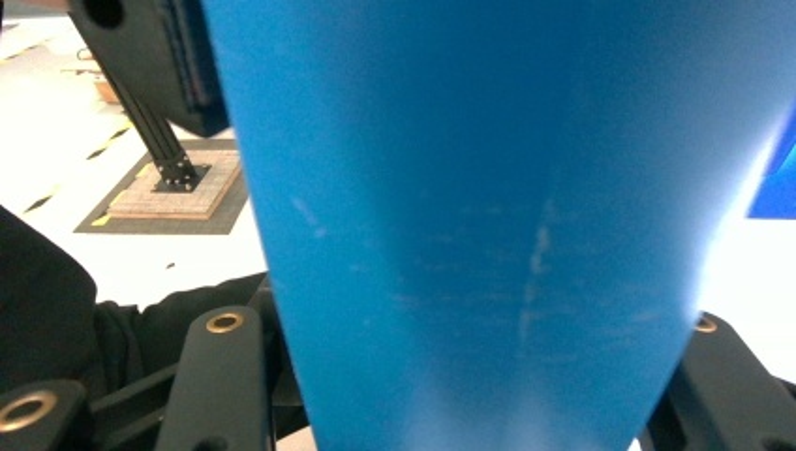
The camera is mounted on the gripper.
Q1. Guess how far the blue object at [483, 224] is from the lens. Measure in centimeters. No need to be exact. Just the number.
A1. 5

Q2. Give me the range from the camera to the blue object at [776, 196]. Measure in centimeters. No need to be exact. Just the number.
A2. 33

